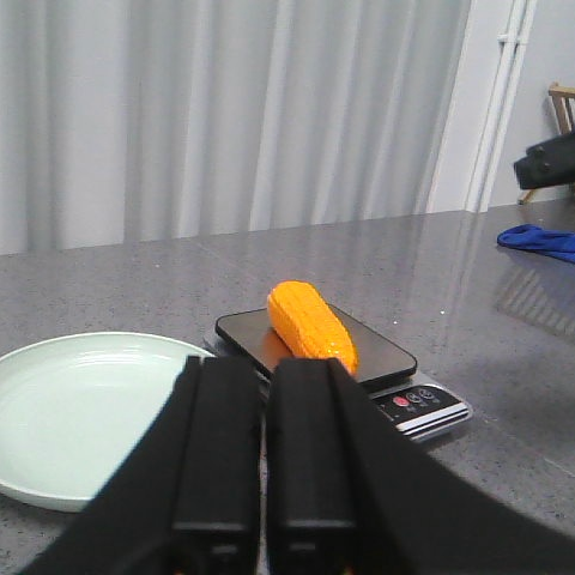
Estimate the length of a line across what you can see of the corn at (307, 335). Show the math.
Actual size ≈ 4.4 cm
Opposite edges: (290, 348), (334, 315)
Size in pixels = √((334 − 290)² + (348 − 315)²) = 55 px
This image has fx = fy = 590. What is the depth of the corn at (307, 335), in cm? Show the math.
Distance from the camera = focal length × actual size / size in pixels = 590 × 4.4 / 55 = 47.2 cm
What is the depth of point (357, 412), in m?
0.092
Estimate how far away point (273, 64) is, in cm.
83.7
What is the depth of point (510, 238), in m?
1.022
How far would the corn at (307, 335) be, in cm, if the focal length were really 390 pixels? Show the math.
Distance from the camera = focal length × actual size / size in pixels = 390 × 4.4 / 55 = 31.2 cm
